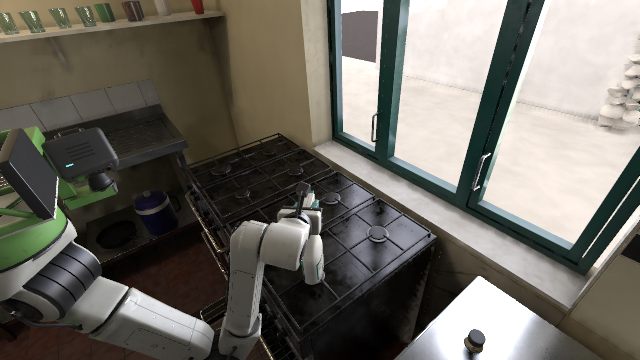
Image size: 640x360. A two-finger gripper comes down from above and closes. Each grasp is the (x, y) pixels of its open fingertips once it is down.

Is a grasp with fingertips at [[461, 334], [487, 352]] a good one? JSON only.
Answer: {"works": true}

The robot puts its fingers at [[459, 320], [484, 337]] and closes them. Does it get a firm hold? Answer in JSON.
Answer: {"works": false, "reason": "slips"}

